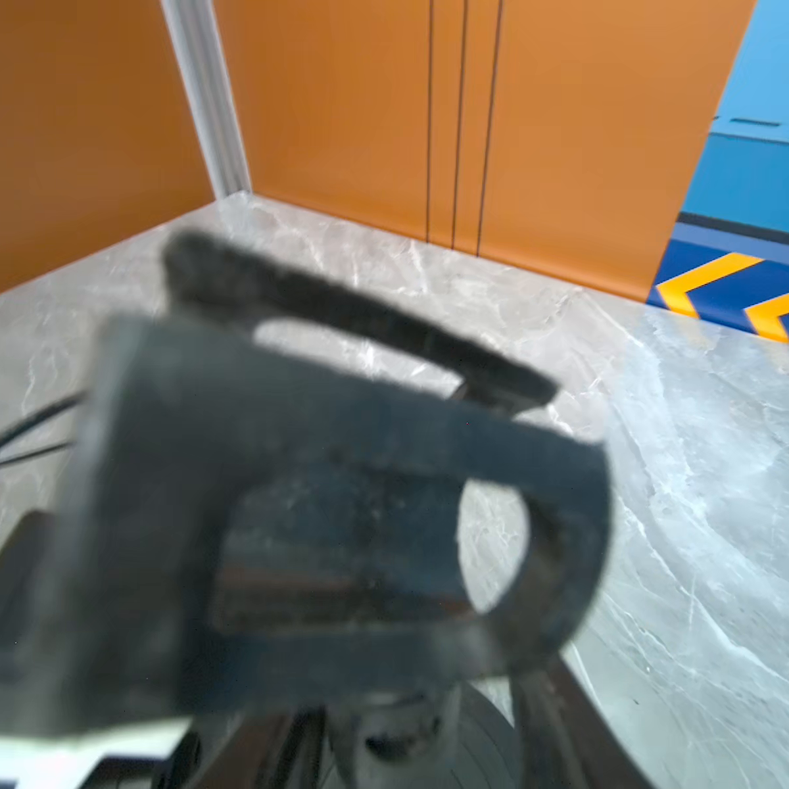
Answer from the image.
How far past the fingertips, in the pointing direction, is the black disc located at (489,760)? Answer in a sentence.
Along where the gripper points, the separation between its tips and the black disc located at (489,760) is 1.4 in.
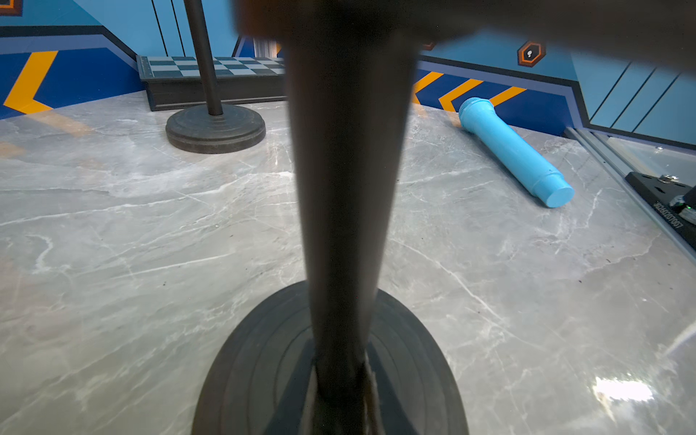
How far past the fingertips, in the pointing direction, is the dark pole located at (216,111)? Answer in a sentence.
Along where the gripper points, the separation between its tips and the dark pole located at (216,111) is 9.9 in.
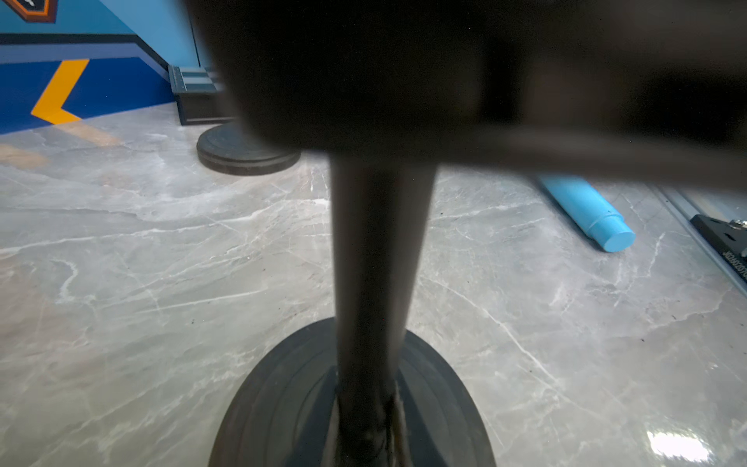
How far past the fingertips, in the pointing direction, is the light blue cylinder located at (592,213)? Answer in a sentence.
Along where the gripper points, the separation between its tips and the light blue cylinder located at (592,213) is 7.0 in.
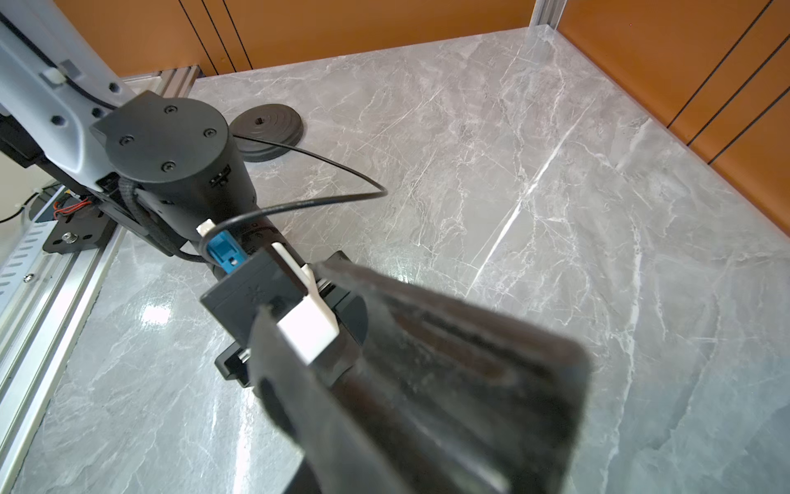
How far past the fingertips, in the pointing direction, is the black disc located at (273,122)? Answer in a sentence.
Along where the gripper points, the separation between its tips and the black disc located at (273,122) is 14.6 in.
